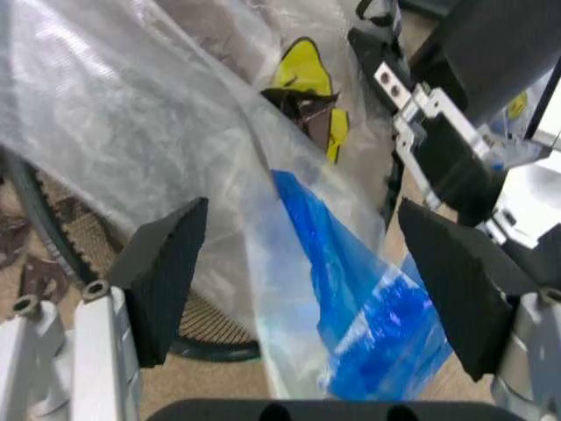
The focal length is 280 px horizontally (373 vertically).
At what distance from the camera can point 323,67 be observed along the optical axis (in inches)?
8.70

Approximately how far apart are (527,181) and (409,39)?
83.9cm

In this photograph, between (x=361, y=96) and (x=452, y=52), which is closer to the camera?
(x=361, y=96)

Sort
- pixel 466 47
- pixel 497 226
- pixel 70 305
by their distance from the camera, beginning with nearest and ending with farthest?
pixel 497 226
pixel 70 305
pixel 466 47

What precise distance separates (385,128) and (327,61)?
59 mm

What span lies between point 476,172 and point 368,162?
0.07 metres

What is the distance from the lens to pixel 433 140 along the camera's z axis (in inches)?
7.19

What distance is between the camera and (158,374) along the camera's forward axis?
1.442 ft

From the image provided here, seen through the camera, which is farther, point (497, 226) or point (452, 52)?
point (452, 52)

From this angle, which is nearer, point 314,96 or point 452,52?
point 314,96

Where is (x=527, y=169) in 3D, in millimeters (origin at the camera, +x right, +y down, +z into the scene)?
(147, -18, 168)

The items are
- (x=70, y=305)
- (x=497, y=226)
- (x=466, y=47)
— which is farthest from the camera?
(x=466, y=47)

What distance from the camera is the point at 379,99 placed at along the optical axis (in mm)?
216

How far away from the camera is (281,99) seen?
199mm

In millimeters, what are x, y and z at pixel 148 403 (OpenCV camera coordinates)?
(-198, 219, 428)

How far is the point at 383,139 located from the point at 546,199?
99 mm

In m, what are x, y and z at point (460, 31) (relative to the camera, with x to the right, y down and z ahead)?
(0.401, -0.297, 0.626)

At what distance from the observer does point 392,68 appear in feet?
0.69

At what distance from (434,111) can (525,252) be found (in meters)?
0.08

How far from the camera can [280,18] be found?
0.680 feet

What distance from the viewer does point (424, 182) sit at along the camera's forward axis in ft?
0.60

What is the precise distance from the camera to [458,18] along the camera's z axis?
2.088 feet

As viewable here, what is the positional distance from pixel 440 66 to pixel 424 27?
0.32 m
